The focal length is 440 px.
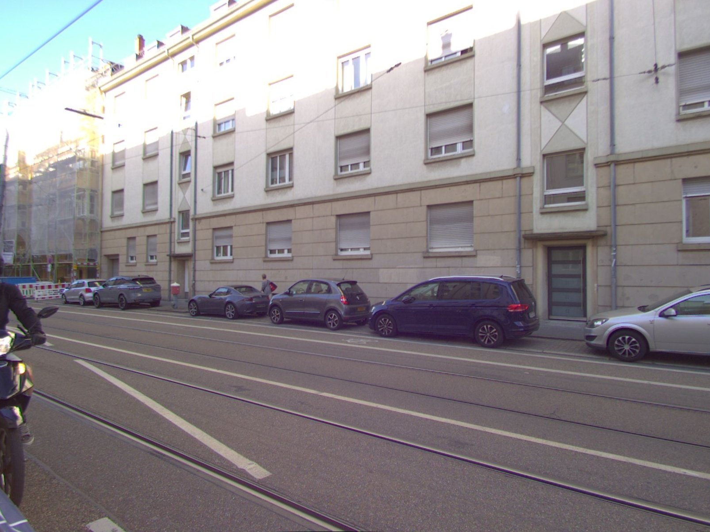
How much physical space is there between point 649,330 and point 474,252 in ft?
21.2

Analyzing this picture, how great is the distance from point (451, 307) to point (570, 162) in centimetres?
833

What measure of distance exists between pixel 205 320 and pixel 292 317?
458 cm

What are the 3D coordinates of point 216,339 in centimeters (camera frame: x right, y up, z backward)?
(-344, -176, -1082)

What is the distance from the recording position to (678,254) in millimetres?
11721

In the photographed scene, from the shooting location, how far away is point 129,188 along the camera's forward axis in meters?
28.3

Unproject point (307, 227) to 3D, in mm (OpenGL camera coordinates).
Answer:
(-2075, 1621, -19070)

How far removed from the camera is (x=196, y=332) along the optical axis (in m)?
12.1

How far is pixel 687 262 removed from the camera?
1163cm

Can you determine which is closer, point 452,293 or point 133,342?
point 133,342

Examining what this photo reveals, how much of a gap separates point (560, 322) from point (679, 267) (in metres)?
3.19

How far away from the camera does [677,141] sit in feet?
38.7

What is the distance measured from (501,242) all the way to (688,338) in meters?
6.36

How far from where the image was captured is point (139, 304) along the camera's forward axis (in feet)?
68.2

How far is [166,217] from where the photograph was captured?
25.7 meters

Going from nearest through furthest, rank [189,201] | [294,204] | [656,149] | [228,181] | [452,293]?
[452,293] < [656,149] < [294,204] < [228,181] < [189,201]

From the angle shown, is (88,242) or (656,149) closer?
(656,149)

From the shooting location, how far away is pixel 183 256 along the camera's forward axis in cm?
2386

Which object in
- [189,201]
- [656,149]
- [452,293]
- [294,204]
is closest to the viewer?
[452,293]

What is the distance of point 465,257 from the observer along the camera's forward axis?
15.0 meters

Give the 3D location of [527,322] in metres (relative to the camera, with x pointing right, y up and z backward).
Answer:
(3.90, -1.26, -10.25)

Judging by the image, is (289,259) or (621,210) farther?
(289,259)

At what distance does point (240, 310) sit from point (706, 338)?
13.1 metres
